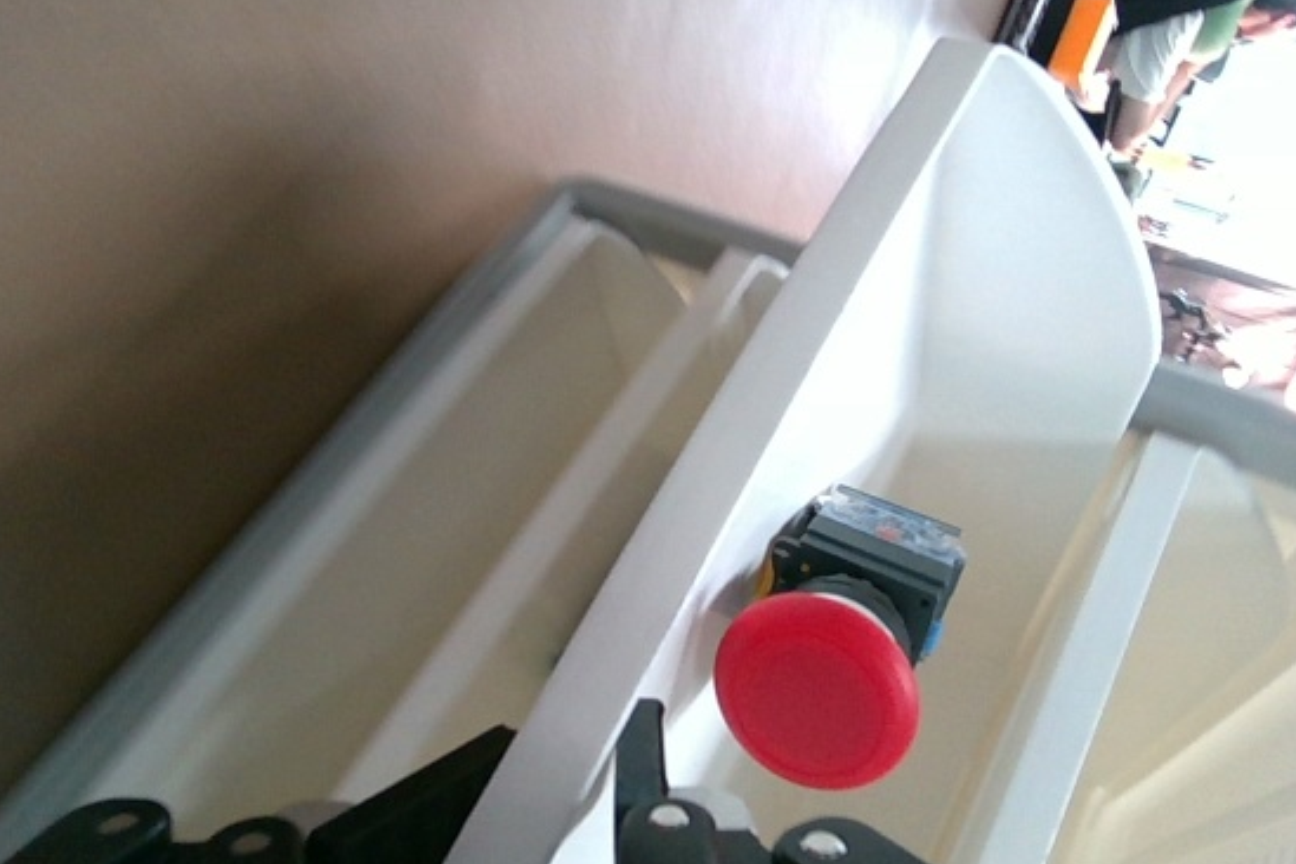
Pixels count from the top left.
(1) Does the red button near (x=817, y=692) surpass 0.7 inches in width?
A: Yes
B: No
Solution: A: Yes
